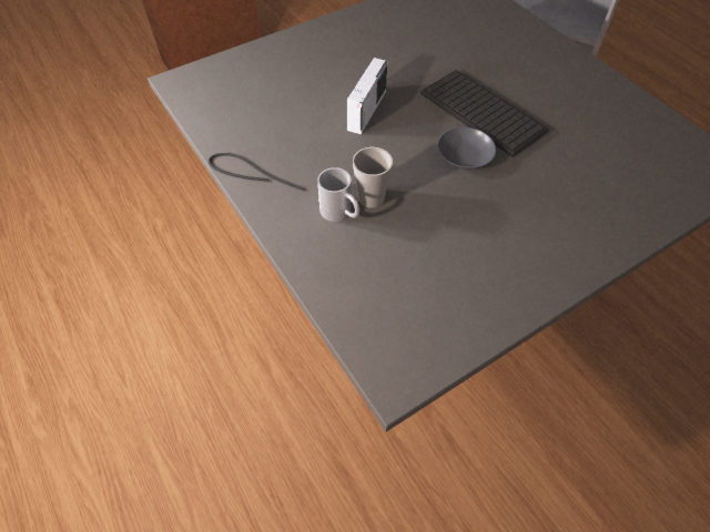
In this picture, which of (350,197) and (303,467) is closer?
(350,197)

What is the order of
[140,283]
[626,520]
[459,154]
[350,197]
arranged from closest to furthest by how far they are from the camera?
1. [350,197]
2. [459,154]
3. [626,520]
4. [140,283]

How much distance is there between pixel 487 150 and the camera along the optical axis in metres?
1.284

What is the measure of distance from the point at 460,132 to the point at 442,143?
0.060m

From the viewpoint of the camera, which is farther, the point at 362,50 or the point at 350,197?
the point at 362,50

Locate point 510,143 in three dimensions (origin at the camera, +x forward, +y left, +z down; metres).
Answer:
(1.290, -0.362, -0.284)

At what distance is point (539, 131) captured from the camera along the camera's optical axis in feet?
4.324

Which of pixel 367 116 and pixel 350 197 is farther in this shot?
pixel 367 116

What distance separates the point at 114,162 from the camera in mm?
2239

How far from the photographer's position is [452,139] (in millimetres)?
1307

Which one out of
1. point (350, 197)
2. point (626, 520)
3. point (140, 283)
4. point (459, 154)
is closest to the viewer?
point (350, 197)

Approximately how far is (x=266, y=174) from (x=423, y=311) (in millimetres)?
481

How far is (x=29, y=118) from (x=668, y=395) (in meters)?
2.659

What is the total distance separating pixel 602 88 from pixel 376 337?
3.066 feet

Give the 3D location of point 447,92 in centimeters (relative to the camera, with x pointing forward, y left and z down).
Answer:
(139.4, -23.2, -43.5)

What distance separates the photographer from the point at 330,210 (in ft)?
3.772

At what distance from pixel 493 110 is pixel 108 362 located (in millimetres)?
1359

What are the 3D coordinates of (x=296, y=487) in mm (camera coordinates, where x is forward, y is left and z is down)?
(1530, 160, 609)

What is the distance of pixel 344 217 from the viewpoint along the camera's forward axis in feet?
3.863

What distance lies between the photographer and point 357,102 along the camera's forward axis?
1.259m

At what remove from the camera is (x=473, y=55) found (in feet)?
4.949

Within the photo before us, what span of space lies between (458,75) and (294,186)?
55.0cm

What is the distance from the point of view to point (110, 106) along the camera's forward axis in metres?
2.432
